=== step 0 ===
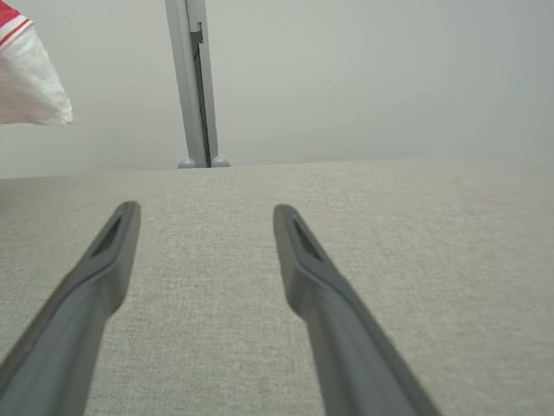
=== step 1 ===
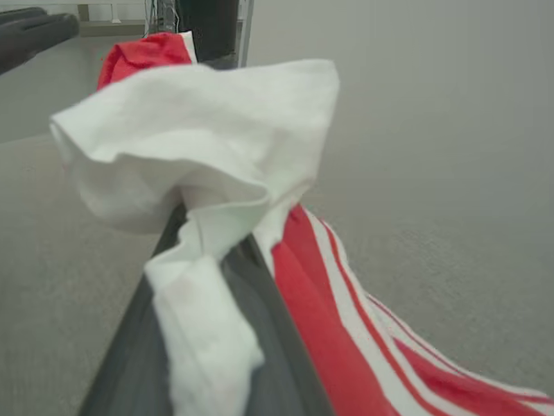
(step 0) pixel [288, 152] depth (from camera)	69 cm.
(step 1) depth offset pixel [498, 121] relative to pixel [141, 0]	-176 cm.
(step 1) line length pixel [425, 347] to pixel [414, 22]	58 cm.
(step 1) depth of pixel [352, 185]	39 cm.
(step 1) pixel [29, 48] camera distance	14 cm.
